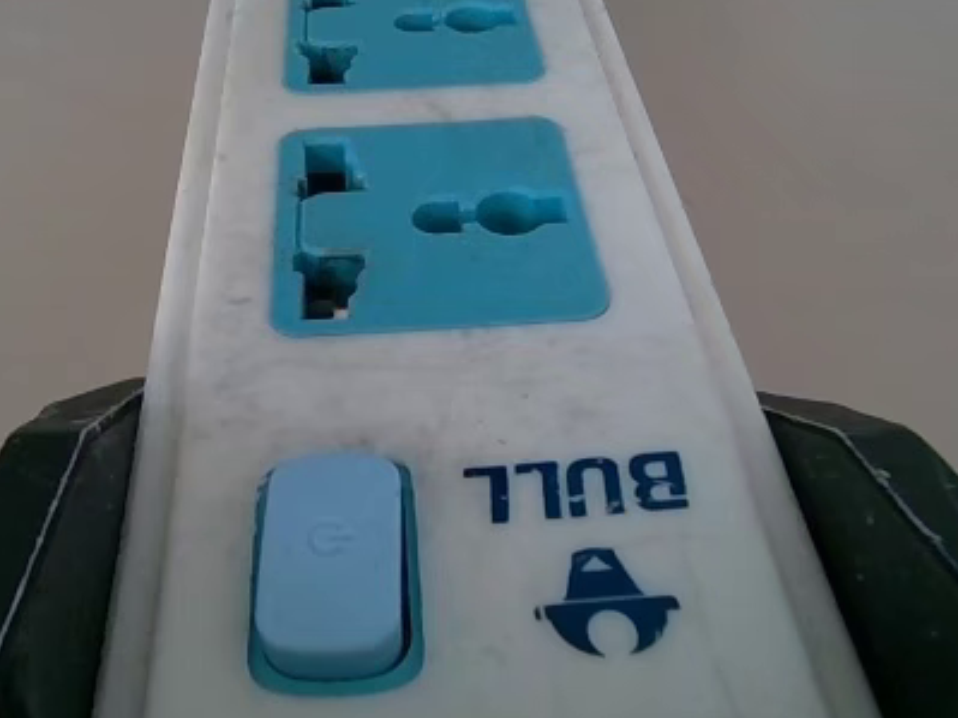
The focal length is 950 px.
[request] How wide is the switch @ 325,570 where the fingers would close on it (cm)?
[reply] Roughly 1 centimetre.
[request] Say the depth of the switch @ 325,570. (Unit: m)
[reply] Roughly 0.07 metres from the viewpoint.
